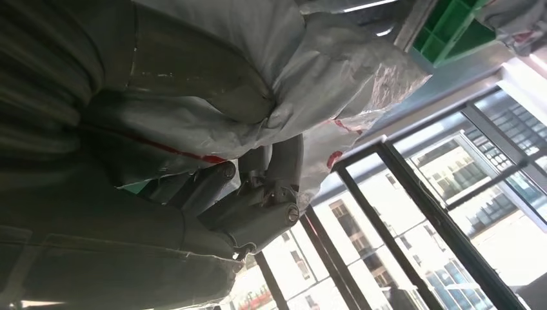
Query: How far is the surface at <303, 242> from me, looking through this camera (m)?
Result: 2.718 m
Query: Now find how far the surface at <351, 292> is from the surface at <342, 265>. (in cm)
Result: 24.0 cm
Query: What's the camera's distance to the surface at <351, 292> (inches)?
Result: 98.9 in
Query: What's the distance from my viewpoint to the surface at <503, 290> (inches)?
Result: 88.9 in
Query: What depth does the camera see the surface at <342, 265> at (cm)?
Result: 260.9 cm
